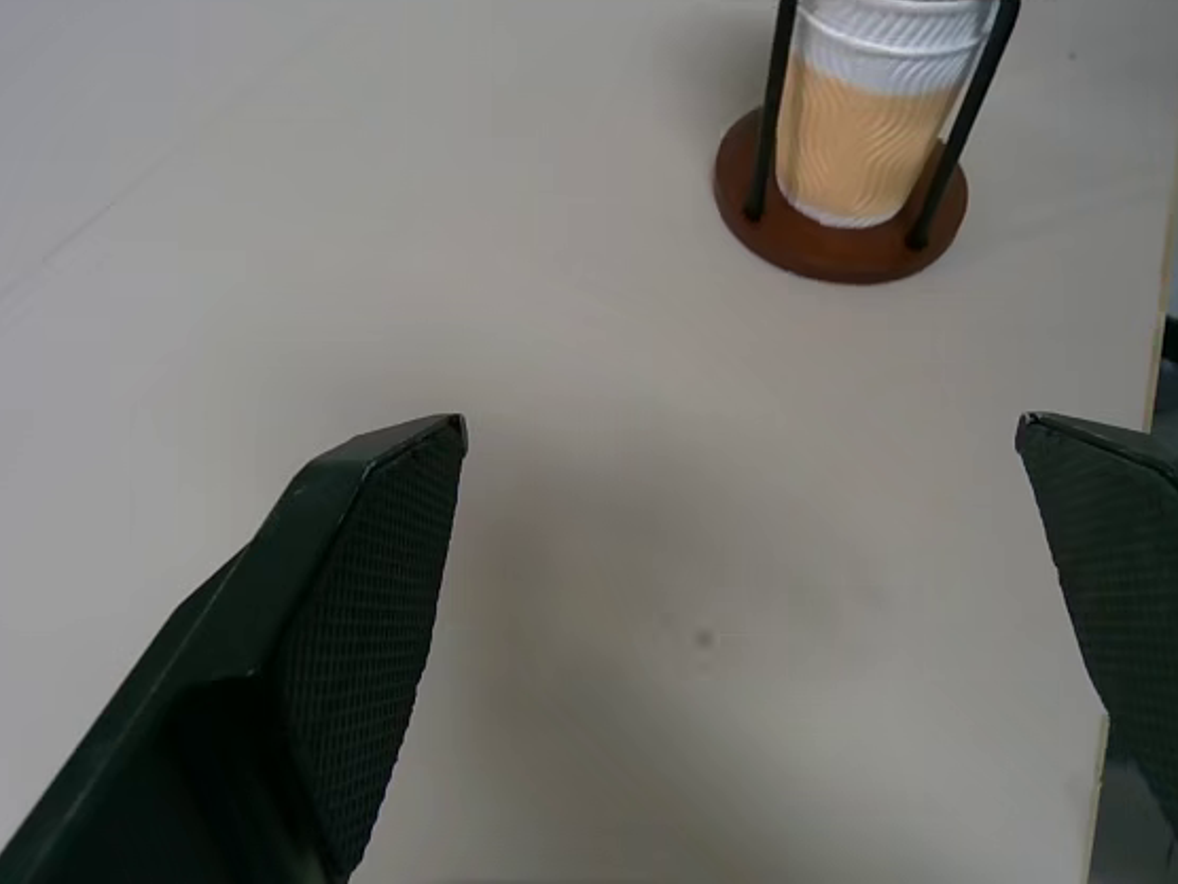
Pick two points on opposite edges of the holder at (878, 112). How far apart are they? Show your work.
Actual size: about 7.1 cm
Endpoints: (768, 82), (967, 137)
Apparent size = sqrt((967 - 768)^2 + (137 - 82)^2) = 206 px
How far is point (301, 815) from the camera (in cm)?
6.4
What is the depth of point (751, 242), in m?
0.329
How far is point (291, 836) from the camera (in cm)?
6.4
